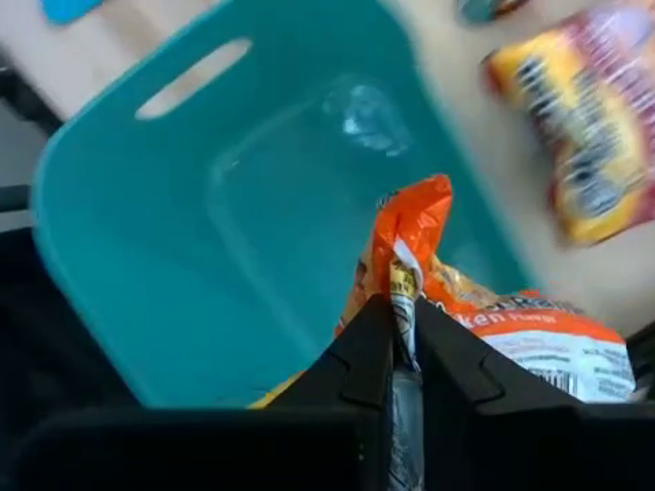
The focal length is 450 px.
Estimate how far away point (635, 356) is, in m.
0.275
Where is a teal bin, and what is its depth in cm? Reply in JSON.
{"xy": [205, 203], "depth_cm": 30.1}
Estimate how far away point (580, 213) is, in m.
0.221
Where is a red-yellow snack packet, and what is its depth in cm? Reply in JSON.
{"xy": [607, 77], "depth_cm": 21.9}
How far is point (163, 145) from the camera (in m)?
0.245
